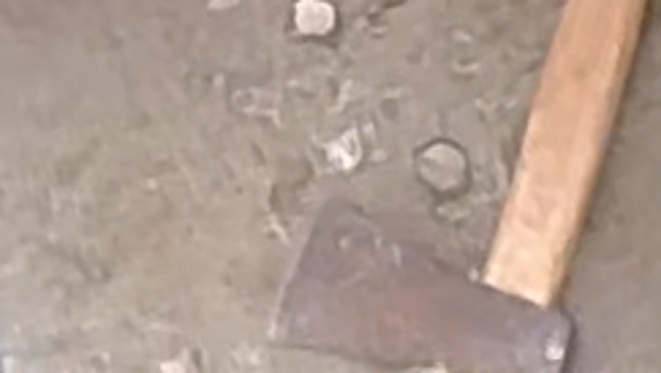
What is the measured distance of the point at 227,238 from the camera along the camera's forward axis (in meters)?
0.648

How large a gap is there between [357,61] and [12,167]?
5.46 inches

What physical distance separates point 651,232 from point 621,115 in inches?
1.79

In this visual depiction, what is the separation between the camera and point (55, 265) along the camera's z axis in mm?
639

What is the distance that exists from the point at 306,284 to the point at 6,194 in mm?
118

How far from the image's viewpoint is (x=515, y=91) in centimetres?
65.9

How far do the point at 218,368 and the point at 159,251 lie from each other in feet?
0.169

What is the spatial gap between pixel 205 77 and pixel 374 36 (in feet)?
0.222

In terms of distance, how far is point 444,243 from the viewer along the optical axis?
64.6 cm

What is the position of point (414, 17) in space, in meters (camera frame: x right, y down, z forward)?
(0.033, -0.066, 0.665)

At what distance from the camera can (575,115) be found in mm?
621

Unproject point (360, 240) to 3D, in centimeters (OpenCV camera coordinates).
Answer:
(1.1, 2.0, 63.1)

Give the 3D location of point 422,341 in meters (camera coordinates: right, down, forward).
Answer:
(0.033, 0.056, 0.616)

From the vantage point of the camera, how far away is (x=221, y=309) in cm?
63.8

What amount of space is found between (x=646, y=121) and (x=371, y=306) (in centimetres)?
12.7

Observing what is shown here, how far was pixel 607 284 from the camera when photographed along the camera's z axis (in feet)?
2.068

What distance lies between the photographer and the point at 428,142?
65.5 centimetres

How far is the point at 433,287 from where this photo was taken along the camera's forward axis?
2.026ft
